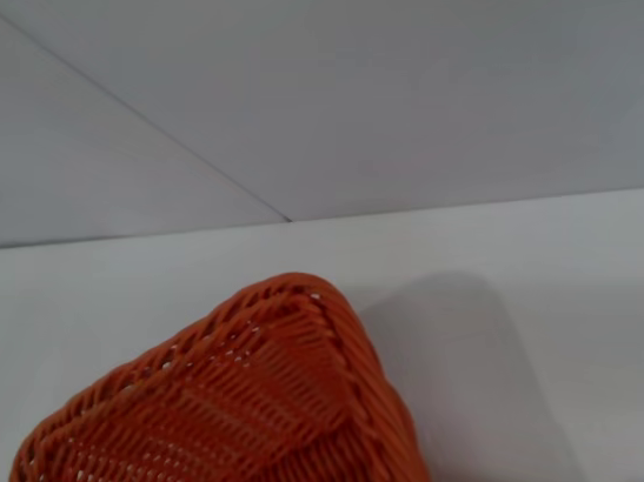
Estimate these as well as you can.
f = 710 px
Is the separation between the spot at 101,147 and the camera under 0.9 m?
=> Yep
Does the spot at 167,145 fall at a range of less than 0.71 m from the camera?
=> Yep
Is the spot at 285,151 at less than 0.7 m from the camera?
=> Yep
